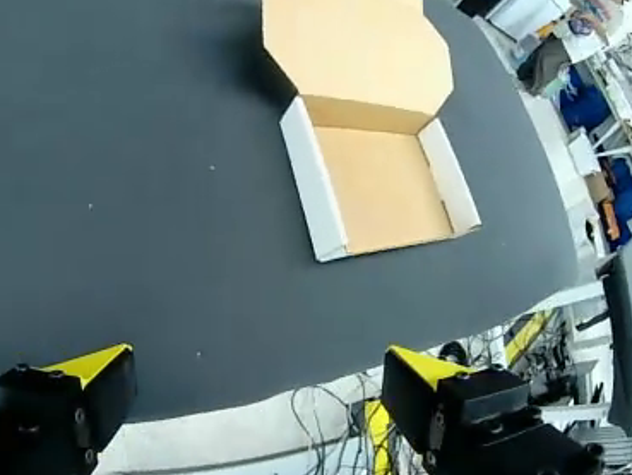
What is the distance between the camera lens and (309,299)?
29.2 cm

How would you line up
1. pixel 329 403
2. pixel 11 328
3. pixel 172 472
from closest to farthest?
1. pixel 11 328
2. pixel 172 472
3. pixel 329 403

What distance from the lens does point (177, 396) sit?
221mm

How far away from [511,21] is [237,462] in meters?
4.558

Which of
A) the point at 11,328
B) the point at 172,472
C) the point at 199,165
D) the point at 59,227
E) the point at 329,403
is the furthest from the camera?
the point at 329,403

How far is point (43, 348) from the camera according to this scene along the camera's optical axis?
0.599ft

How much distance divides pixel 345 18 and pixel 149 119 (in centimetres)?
21.5

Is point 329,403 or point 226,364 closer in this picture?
point 226,364

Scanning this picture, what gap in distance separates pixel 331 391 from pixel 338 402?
4.1 centimetres

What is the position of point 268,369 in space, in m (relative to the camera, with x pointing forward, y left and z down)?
(0.259, 0.034, 0.100)

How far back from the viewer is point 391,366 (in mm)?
101

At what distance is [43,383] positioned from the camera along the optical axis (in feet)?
0.192

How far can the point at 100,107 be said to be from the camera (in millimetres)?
249

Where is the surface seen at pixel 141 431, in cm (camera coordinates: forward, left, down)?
(77.9, 44.1, 52.5)

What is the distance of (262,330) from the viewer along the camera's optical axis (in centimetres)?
26.5

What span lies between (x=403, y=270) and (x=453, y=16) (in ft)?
2.238

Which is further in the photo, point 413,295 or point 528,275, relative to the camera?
point 528,275

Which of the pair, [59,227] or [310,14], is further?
[310,14]

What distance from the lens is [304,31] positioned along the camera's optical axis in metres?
0.292

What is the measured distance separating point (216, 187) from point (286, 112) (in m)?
0.101

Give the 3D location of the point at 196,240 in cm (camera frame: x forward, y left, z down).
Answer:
(26.0, 8.9, 0.3)

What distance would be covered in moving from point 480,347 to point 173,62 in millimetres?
1649

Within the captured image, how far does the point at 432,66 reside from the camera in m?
0.388
